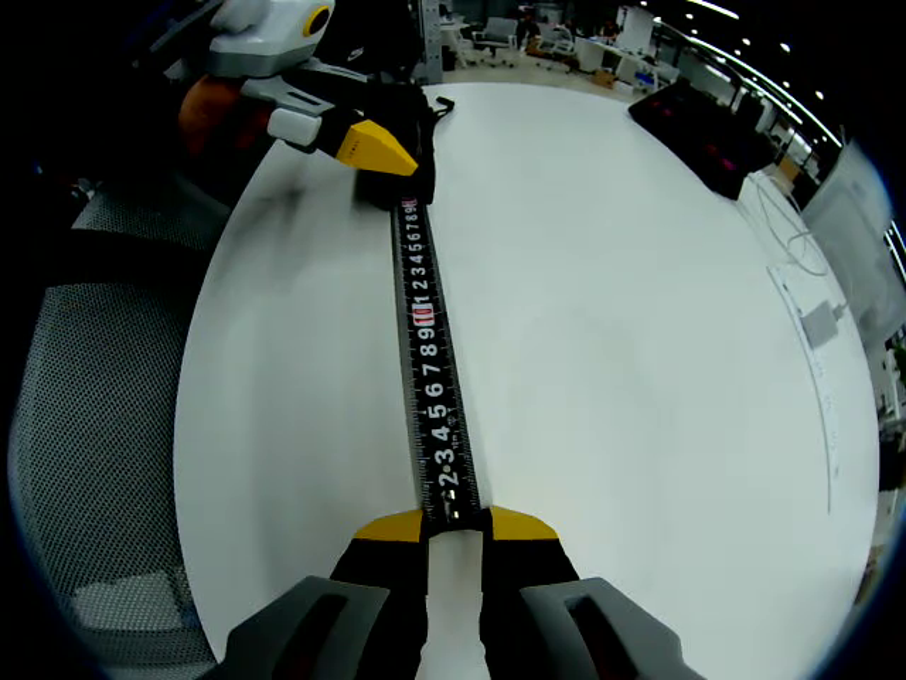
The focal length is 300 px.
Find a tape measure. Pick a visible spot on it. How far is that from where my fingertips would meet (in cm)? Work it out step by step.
Where the fingertips would meet: pixel (464, 499), depth ≈ 12.5 cm
Tape measure: pixel (439, 432), depth ≈ 11.8 cm
Ahead = object depth − fingertip depth = 11.8 − 12.5 = -0.7 cm
Right of the fingertips ≈ -1.0 cm
Down from the fingertips ≈ -3.4 cm
Total distance = √(ahead² + right² + down²) = √((-0.7)² + (-1.0)² + (-3.4)²) = 3.6 cm
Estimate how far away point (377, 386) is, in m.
0.152
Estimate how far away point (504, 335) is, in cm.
15.9
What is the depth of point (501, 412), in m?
0.143
